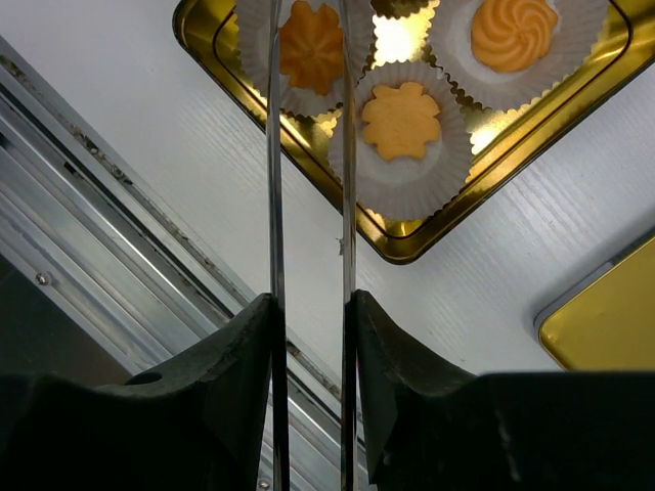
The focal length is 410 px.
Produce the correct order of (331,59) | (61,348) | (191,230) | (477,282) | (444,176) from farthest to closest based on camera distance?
(61,348), (191,230), (477,282), (444,176), (331,59)

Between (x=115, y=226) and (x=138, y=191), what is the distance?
33mm

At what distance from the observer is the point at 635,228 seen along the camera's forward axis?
0.236 metres

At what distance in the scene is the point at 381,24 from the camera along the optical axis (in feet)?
0.735

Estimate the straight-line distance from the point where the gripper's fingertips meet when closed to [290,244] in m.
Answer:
0.128

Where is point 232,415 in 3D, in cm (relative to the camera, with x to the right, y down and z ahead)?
(-1.9, 3.2, 7.8)

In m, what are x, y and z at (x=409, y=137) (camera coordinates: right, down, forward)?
(0.045, -0.061, 0.223)

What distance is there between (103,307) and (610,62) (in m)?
0.367

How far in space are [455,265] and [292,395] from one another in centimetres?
15.7

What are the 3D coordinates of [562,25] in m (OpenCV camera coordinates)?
(0.118, -0.113, 0.202)

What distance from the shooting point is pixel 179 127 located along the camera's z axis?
0.261m

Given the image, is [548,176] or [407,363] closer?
[407,363]

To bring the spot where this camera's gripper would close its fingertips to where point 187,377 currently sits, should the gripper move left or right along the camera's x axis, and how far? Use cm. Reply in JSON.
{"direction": "left", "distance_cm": 2.1}

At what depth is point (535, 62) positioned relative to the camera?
0.209 m

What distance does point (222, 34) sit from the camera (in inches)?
8.31

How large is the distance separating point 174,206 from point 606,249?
27.9 cm

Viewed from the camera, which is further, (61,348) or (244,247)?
(61,348)

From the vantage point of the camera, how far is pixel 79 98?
0.266 meters

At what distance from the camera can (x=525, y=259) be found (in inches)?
9.90

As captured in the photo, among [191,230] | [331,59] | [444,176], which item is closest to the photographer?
[331,59]

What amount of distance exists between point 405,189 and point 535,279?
0.104 meters

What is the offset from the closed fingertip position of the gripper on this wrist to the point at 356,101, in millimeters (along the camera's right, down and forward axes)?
(20, -98, 68)

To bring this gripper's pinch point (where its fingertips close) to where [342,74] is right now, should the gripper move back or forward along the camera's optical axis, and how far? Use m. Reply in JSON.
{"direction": "forward", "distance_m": 0.044}

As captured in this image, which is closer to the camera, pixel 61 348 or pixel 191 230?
pixel 191 230

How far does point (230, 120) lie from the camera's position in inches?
10.02

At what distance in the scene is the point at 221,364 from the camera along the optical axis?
82mm

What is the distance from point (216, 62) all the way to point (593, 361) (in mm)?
292
